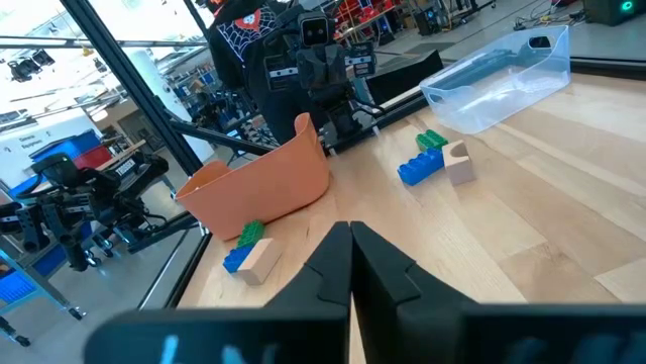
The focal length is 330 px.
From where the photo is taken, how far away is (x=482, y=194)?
1.204 ft

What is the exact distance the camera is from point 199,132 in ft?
2.352

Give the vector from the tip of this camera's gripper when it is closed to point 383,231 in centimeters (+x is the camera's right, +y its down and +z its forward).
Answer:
(6.6, 4.5, 29.2)

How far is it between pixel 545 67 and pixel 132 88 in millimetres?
746

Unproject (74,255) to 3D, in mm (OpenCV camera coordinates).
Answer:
(-508, 157, 665)

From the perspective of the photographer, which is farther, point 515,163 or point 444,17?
point 444,17

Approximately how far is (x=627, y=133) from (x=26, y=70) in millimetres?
5383

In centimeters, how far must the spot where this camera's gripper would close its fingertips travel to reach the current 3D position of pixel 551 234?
25.6

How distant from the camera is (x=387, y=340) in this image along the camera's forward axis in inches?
2.53

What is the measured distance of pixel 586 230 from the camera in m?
0.266

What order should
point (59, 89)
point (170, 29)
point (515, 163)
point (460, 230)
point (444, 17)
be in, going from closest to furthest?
point (460, 230) < point (515, 163) < point (59, 89) < point (170, 29) < point (444, 17)

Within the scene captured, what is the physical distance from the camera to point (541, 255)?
0.872 ft

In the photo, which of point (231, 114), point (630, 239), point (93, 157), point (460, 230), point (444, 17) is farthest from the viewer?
point (444, 17)

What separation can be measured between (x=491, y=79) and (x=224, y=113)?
186.6 cm

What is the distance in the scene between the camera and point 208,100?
2.055m

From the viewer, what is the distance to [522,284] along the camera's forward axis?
253 mm

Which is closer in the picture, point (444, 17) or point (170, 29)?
point (170, 29)

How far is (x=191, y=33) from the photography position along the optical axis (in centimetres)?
468.4

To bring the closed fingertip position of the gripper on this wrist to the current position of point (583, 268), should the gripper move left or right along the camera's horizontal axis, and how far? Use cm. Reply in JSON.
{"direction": "right", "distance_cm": 18.5}

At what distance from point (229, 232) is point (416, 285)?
0.563 metres

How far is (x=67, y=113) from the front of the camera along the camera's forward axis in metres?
4.181

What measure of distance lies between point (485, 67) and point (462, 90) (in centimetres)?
21.5

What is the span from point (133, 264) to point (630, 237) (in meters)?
3.774

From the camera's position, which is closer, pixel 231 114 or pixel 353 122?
pixel 353 122

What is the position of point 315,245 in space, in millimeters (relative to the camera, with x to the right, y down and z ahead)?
(-7, 90, 449)

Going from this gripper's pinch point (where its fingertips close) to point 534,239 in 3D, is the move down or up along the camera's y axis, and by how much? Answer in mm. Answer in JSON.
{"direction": "down", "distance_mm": 34}

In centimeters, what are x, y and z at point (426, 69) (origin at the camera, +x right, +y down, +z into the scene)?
(76.9, -79.8, 236.2)
